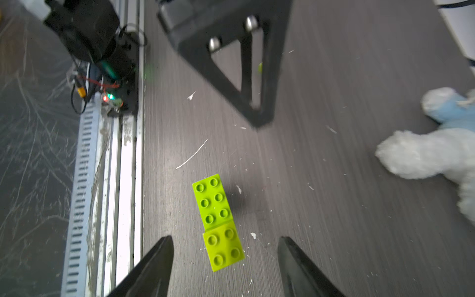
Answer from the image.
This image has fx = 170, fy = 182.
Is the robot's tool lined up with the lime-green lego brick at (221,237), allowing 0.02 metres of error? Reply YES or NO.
NO
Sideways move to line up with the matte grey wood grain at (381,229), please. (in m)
0.26 metres to the right.
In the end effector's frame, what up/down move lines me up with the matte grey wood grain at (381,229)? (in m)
For the arm to point straight at the matte grey wood grain at (381,229), its up/down shift in the tool frame is 0.15 metres down.
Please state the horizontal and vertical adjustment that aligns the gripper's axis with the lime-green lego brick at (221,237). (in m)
Shift 0.01 metres to the left and 0.05 metres down.
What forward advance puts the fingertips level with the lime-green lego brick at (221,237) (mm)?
Close to 41 millimetres.
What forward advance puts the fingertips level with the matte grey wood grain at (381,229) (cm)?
13 centimetres ahead.
